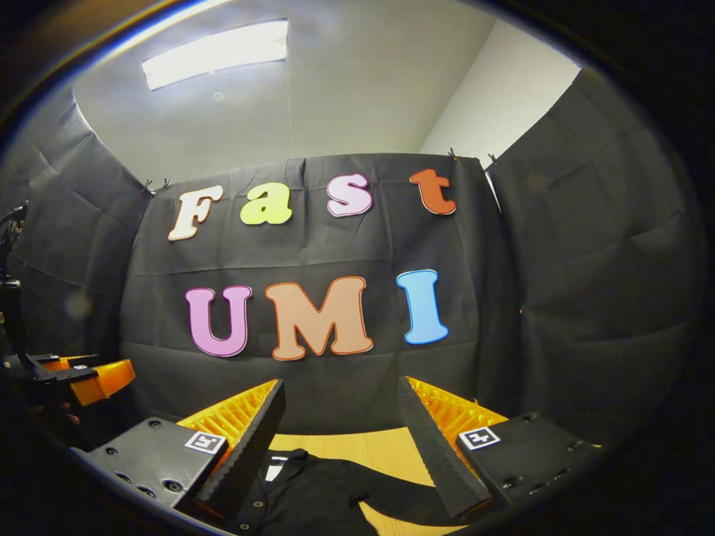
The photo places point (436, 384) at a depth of 73.3 cm.
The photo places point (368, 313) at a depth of 82.2 cm.
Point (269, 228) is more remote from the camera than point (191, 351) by 24.0 cm.
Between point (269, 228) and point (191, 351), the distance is 63.3 cm.
